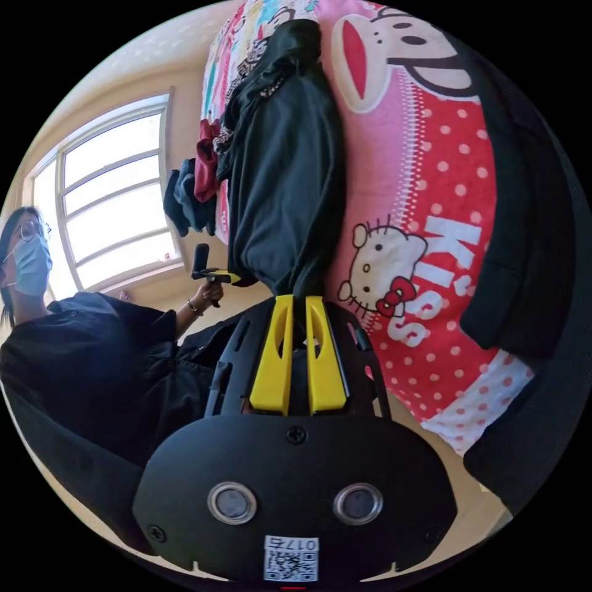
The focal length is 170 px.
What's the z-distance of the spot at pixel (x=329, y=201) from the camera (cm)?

13

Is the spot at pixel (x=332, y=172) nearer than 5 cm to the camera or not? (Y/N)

N

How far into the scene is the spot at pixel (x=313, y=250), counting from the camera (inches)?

6

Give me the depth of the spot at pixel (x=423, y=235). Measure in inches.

3

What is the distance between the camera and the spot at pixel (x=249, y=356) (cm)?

8

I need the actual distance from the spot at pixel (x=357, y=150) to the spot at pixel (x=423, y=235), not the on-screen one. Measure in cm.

9

